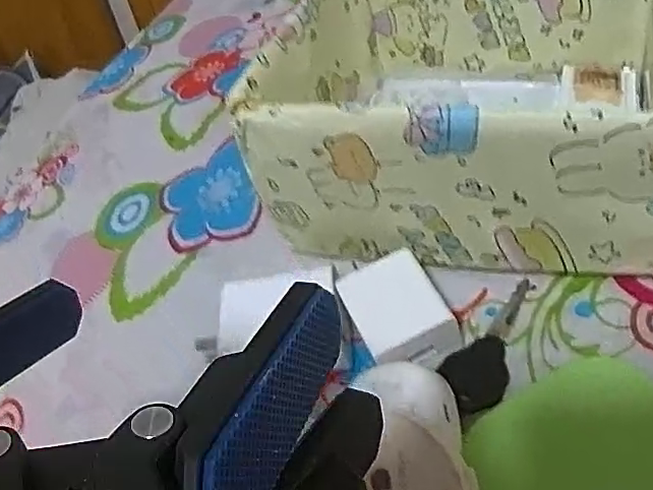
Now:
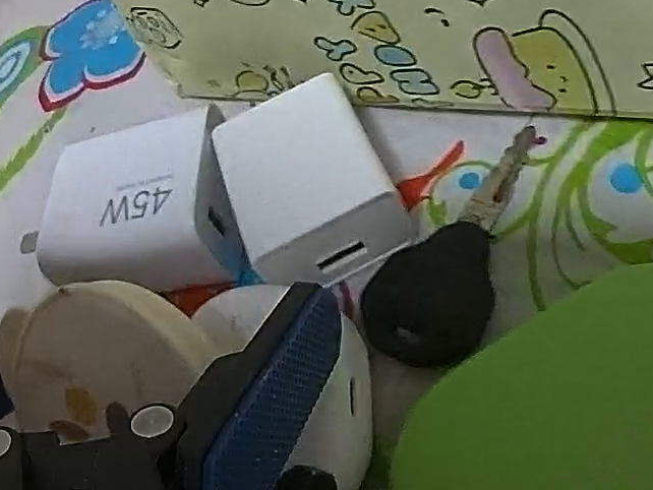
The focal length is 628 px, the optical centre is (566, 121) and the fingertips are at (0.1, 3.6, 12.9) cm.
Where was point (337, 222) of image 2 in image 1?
[421, 335]
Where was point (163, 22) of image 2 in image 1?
[298, 211]
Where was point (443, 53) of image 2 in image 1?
[477, 239]
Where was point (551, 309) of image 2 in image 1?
[541, 382]
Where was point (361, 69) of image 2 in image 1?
[426, 246]
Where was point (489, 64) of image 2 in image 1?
[503, 246]
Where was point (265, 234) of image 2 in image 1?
[381, 343]
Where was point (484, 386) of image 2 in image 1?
[505, 423]
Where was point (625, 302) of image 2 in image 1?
[584, 380]
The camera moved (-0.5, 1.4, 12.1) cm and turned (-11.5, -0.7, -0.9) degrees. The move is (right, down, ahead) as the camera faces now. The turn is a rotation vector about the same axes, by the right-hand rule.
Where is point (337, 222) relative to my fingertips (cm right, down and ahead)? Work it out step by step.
In image 1: (421, 335)
Lens distortion: significant, but it mostly cancels in the depth
Without the rotation = (421, 335) rotated by (11.5, 0.7, 0.9) degrees = (433, 199)
Disparity in x = 433 − 337 = 96 px
Pixels from centre = 433 − 566 = -133 px
Depth = (focal length × move right − pixels from centre × move ahead) ÷ disparity = (628 × (-0.5) − (-133) × 12.1) ÷ 96 = (-314 − (-1609.3)) ÷ 96 = 1295.3 ÷ 96 = 13.5 cm
Right of the camera ≈ -5.2 cm
Down from the camera ≈ 2.3 cm
From the fingertips = (right, down, depth) − fingertips = (-5.2, 2.3, 13.5) − (0.1, 3.6, 12.9) = (-5.3, -1.3, 0.6) cm
Between the fingers? no
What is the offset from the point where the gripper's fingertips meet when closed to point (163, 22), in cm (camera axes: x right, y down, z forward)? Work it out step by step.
In image 1: (298, 211)
Lens distortion: too large to triangulate
Depth ≈ 15.0 cm
Right of the camera ≈ -11.4 cm
Down from the camera ≈ -2.8 cm
From the fingertips = (right, down, depth) − fingertips = (-11.4, -2.8, 15.0) − (0.1, 3.6, 12.9) = (-11.5, -6.4, 2.1) cm
Between the fingers? no
